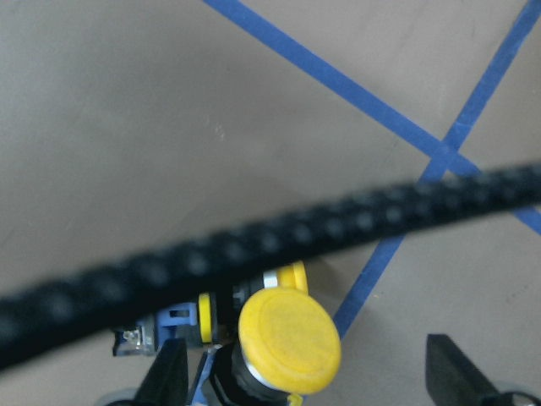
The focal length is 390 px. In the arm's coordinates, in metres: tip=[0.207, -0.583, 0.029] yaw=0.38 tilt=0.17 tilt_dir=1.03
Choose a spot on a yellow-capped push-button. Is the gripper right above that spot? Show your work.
Yellow-capped push-button: pixel (288, 334)
Where the gripper would land: (303, 345)
Offset right in the image ≈ -0.011 m
Offset up in the image ≈ 0.014 m
Image right, in the arm's axes = (cos(yaw), sin(yaw)) = (cos(0.38), sin(0.38)) = (0.929, 0.371)
Image up, in the arm's axes = (-sin(yaw), cos(yaw)) = (-0.371, 0.929)
Move = offset right × image right + offset up × image up = -0.011 × (0.929, 0.371) + 0.014 × (-0.371, 0.929) = (-0.015, 0.009) m
New position = tip + move = (0.207, -0.583) + (-0.015, 0.009) = (0.192, -0.574) m
Distance to move = √((-0.015)² + 0.009²) = 0.017 m
Lined up (within 0.02 m)? 0.017 < 0.02, so yes
